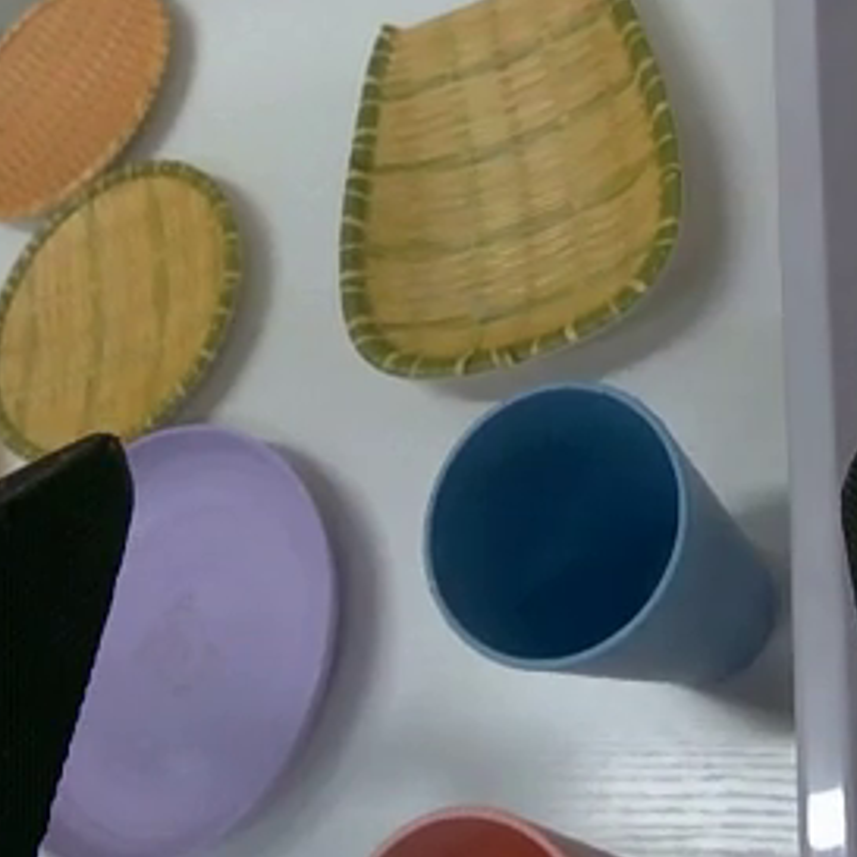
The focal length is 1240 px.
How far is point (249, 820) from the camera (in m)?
0.511
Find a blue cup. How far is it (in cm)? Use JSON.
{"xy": [582, 541], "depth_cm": 44.2}
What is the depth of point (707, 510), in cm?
36.8
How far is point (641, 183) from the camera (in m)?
0.528
